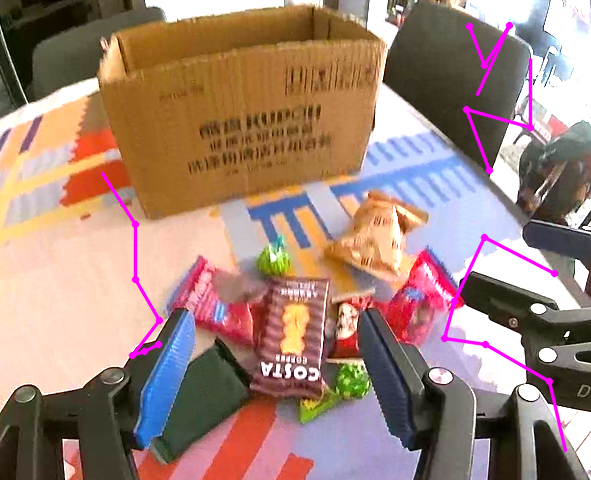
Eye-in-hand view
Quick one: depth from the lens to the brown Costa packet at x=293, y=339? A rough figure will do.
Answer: ~21 centimeters
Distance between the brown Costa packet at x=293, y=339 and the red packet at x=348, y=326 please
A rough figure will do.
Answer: ~4 centimeters
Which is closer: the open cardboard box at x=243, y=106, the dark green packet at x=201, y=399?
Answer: the dark green packet
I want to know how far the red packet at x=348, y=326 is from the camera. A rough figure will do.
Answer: ~22 centimeters
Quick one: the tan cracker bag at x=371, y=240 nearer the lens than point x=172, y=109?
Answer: no
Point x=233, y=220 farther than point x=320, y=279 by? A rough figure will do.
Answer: ~5 centimeters
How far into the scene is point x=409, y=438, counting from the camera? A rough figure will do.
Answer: ~6 centimeters
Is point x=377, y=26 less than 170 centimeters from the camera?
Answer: no
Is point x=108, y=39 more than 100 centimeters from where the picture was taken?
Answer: no
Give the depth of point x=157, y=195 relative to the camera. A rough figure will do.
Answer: ~27 centimeters
